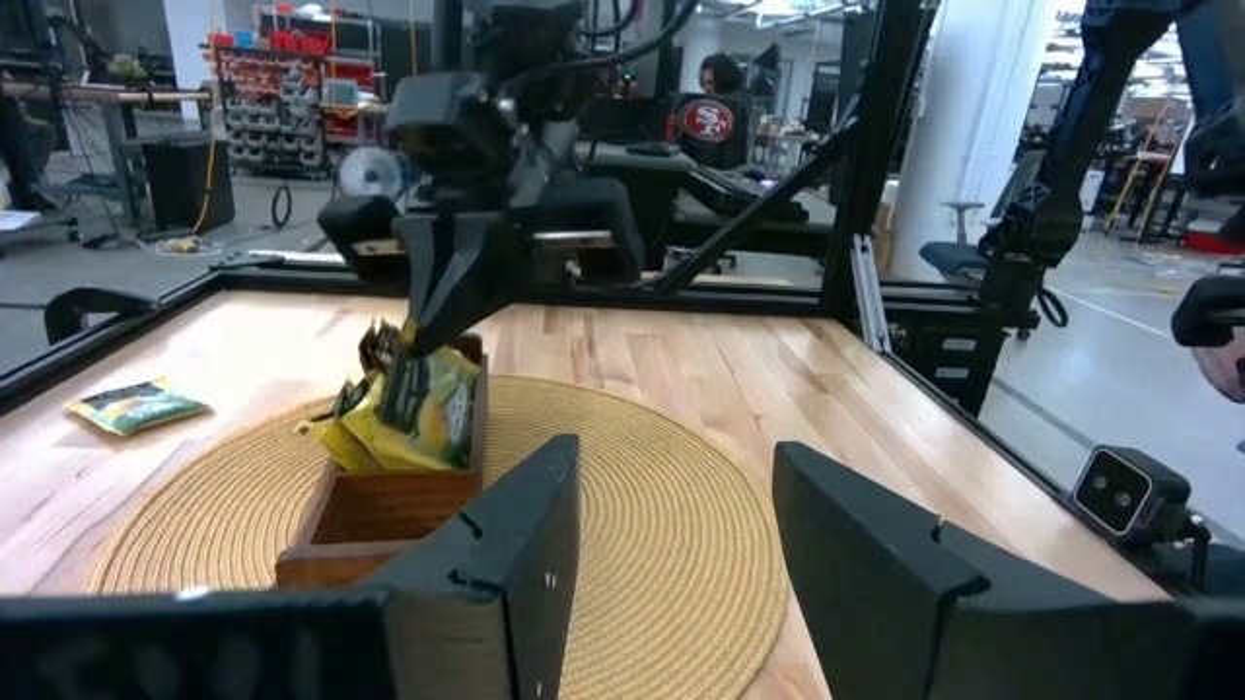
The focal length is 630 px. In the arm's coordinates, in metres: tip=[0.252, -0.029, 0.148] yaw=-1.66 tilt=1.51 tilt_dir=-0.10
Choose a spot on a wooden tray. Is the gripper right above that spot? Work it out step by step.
Wooden tray: at (374, 512)
Where the gripper would land: below the image
Error right in the image ≈ -0.106 m
Error up in the image ≈ 0.120 m
Image right, in the arm's axes = (cos(yaw), sin(yaw)) = (cos(-1.66), sin(-1.66)) = (-0.089, -0.996)
Image up, in the arm's axes = (-sin(yaw), cos(yaw)) = (0.996, -0.089)
Move = error right × image right + error up × image up = -0.106 × (-0.089, -0.996) + 0.120 × (0.996, -0.089) = (0.129, 0.095) m
New position = tip + move = (0.252, -0.029) + (0.129, 0.095) = (0.381, 0.066) m
Distance to move = √(0.129² + 0.095²) = 0.160 m
Lined up (within 0.02 m)? 0.160 ≥ 0.02, so no
